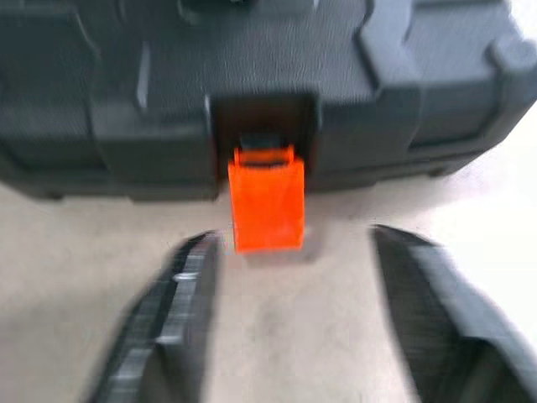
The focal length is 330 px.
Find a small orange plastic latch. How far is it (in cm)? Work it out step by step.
Pixel: (265, 176)
Edge pixels: (265, 150), (270, 249)
Span in the image = sqrt((270 - 265)**2 + (249 - 150)**2) = 99 px
Real span ~ 4.0 cm
Distance from the camera = focal length * real span / span in the image = 330 * 4.0 / 99 = 13.3 cm
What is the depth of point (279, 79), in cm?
11.1
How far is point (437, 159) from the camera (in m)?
0.141
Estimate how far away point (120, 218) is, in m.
0.148
